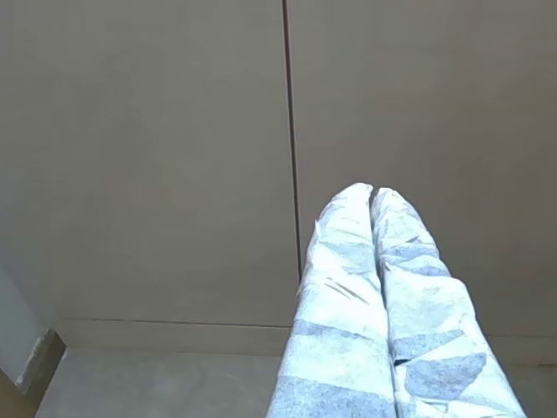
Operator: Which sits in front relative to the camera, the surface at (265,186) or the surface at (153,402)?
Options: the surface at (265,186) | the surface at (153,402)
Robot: the surface at (265,186)
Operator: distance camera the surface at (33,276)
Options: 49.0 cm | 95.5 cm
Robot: 95.5 cm
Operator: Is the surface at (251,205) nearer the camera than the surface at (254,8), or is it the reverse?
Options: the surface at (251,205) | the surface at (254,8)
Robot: the surface at (254,8)
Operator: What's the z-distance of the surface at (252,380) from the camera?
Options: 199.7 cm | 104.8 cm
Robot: 104.8 cm
